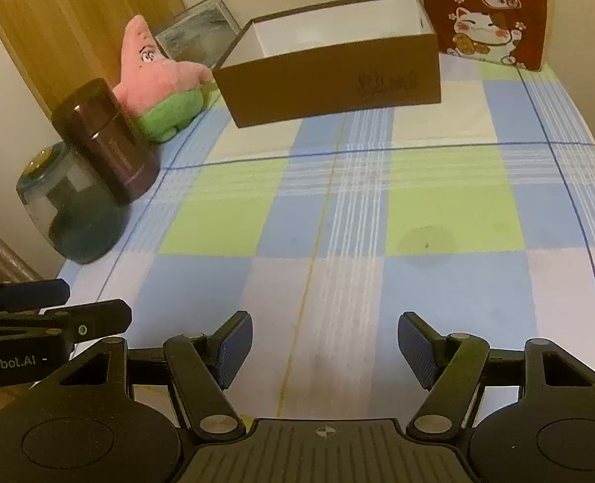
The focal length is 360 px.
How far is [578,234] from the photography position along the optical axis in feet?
1.018

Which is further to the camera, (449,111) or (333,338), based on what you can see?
(449,111)

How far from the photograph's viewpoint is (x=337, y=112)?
21.83 inches

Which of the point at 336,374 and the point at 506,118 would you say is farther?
the point at 506,118

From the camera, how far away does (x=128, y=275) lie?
46.2 cm

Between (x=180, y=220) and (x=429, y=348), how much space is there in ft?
1.516

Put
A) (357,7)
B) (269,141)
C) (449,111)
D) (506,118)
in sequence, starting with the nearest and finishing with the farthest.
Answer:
(506,118), (449,111), (269,141), (357,7)

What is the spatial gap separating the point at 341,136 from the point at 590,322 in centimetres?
41.0

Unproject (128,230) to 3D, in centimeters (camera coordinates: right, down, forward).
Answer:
(-26.3, -1.5, 52.7)

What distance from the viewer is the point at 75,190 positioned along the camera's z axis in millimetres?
432

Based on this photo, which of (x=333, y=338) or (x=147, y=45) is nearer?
(x=333, y=338)

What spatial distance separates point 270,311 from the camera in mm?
369

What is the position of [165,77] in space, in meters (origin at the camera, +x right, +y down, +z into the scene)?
(-0.240, -0.289, 0.578)

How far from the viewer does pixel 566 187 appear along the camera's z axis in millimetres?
350

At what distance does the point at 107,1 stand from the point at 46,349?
718 millimetres

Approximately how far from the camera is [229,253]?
1.435 ft

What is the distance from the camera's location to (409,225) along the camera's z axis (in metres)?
0.388

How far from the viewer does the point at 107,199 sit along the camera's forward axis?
48.9 centimetres

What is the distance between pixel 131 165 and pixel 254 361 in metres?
0.382

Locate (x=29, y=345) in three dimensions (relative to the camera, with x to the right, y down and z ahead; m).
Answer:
(-0.109, 0.042, 0.113)

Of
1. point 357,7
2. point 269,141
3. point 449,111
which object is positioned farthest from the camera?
point 357,7

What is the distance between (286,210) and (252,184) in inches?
3.25

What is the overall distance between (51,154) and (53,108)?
0.454ft
